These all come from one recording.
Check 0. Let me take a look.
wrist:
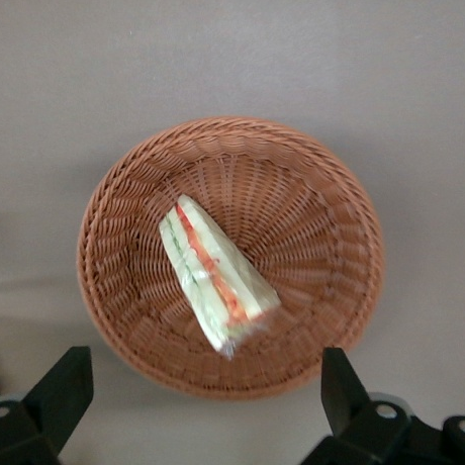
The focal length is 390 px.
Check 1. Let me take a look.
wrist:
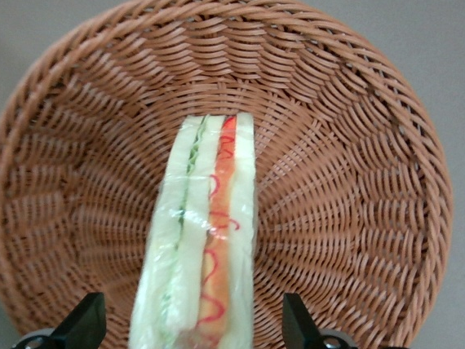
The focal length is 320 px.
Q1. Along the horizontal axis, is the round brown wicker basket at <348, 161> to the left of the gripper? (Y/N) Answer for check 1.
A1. N

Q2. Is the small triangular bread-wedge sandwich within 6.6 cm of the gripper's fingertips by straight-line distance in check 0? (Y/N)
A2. N

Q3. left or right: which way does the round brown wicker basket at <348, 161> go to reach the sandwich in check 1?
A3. Left

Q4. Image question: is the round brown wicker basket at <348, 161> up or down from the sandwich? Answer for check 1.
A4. Up

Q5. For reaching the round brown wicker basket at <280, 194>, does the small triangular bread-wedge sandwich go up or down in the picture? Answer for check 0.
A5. Up

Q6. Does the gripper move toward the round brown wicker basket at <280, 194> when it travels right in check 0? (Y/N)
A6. Y

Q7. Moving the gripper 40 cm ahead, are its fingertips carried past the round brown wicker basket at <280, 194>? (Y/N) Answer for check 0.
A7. Y

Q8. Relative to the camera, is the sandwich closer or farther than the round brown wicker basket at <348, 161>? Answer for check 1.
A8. Closer

